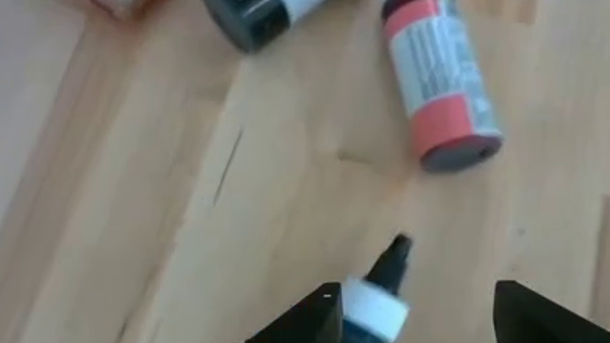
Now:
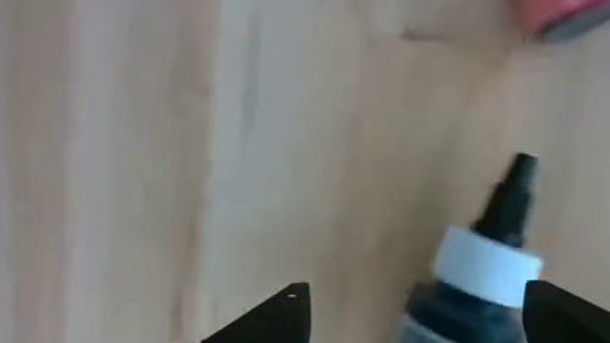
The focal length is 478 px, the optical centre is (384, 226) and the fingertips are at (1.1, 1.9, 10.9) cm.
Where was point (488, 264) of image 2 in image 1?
[372, 305]
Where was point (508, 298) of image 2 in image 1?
[381, 331]
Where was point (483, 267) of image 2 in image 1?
[367, 307]
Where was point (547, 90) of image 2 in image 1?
[431, 205]
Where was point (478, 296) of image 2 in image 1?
[361, 327]
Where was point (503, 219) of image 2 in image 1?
[384, 277]
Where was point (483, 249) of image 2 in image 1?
[369, 294]
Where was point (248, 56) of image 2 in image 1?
[230, 153]
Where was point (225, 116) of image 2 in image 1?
[203, 190]
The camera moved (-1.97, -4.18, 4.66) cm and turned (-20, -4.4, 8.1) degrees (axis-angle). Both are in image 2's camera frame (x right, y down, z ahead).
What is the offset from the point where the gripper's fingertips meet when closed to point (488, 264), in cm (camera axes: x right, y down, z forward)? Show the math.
Same point in image 1: (372, 305)
Lens distortion: small
Without the rotation = (372, 305) rotated by (20, 4.4, -8.1) degrees = (408, 135)
Shift in y = 135 − 264 = -129 px
Pixels from centre = 135 − 226 = -91 px
Depth = (focal length × move down − pixels from centre × move ahead) ÷ shift = (478 × (-4.18) − (-91) × 4.66) ÷ (-129) = (-1998.04 − (-424.06)) ÷ (-129) = -1573.98 ÷ (-129) = 12.2 cm
Right of the camera = (x − centre x) × depth ÷ focal length = (488 − 384) × 12.2 ÷ 478 = 2.7 cm
Down from the camera = (y − centre y) × depth ÷ focal length = (264 − 226) × 12.2 ÷ 478 = 1.0 cm
From the fingertips = (right, down, depth) − fingertips = (2.7, 1.0, 12.2) − (1.1, 1.9, 10.9) = (1.6, -0.9, 1.3) cm
Would the fingertips close on that exact spot? no
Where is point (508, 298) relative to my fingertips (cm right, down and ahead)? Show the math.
Same point in image 1: (381, 331)
Lens distortion: small
Without the rotation = (381, 331) rotated by (20, 4.4, -8.1) degrees = (421, 159)
Shift in y = 159 − 298 = -139 px
Pixels from centre = 159 − 226 = -67 px
Depth = (focal length × move down − pixels from centre × move ahead) ÷ shift = (478 × (-4.18) − (-67) × 4.66) ÷ (-139) = (-1998.04 − (-312.22)) ÷ (-139) = -1685.82 ÷ (-139) = 12.1 cm
Right of the camera = (x − centre x) × depth ÷ focal length = (508 − 384) × 12.1 ÷ 478 = 3.1 cm
Down from the camera = (y − centre y) × depth ÷ focal length = (298 − 226) × 12.1 ÷ 478 = 1.8 cm
From the fingertips = (right, down, depth) − fingertips = (3.1, 1.8, 12.1) − (1.1, 1.9, 10.9) = (2.0, -0.1, 1.2) cm
Would the fingertips close on that exact spot? maybe
